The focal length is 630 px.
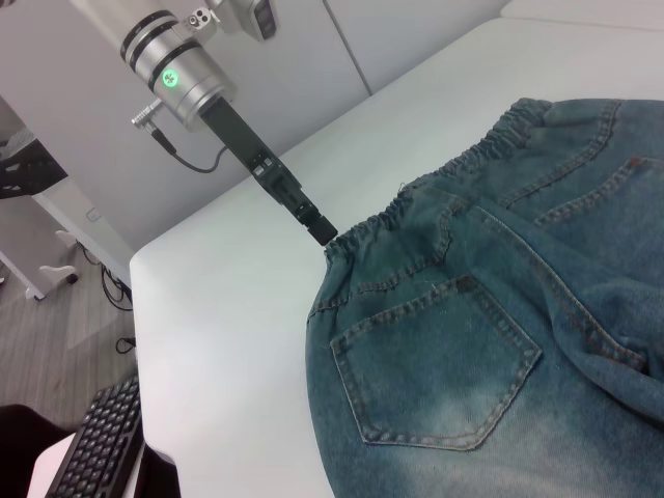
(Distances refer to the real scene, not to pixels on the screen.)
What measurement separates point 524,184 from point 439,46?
0.413m

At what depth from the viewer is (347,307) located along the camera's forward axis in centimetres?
48.9

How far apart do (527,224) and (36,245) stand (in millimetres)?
3060

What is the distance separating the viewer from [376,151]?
27.78 inches

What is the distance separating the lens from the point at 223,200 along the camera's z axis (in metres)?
0.831

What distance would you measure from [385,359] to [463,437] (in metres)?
0.091

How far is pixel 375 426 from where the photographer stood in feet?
1.254

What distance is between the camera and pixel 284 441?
1.365ft

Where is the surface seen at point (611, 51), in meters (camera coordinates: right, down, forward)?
(0.263, -0.193, 0.613)

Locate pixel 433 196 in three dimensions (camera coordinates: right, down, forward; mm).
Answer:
(81, -46, 540)

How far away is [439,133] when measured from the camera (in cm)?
66.2

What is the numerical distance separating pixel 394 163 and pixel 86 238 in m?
1.198

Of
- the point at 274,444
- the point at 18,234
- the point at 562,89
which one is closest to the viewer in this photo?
the point at 274,444

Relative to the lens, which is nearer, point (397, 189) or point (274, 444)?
point (274, 444)

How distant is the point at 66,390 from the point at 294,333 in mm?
1966

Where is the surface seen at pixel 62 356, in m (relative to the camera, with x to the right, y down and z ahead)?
(-1.061, 0.407, 2.438)

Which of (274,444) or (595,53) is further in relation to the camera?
(595,53)

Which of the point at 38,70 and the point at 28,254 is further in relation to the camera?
the point at 28,254

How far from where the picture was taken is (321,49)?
2.615 feet

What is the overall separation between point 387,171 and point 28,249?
2809 millimetres

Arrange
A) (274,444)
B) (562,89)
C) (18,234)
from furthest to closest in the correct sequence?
(18,234) → (562,89) → (274,444)

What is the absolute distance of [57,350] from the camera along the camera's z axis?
250.5cm

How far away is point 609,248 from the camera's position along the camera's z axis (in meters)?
0.402
